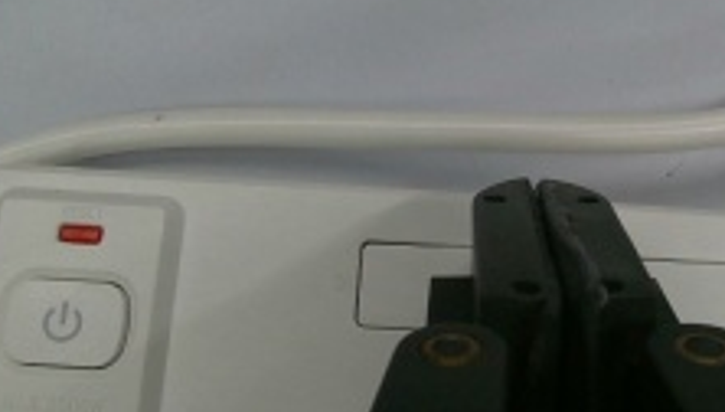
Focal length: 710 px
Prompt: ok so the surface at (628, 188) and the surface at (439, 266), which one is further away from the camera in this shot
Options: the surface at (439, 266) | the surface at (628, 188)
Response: the surface at (628, 188)

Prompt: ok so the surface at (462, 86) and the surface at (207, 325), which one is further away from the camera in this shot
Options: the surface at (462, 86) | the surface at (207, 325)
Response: the surface at (462, 86)

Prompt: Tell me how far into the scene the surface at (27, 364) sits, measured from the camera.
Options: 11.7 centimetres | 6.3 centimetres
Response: 11.7 centimetres

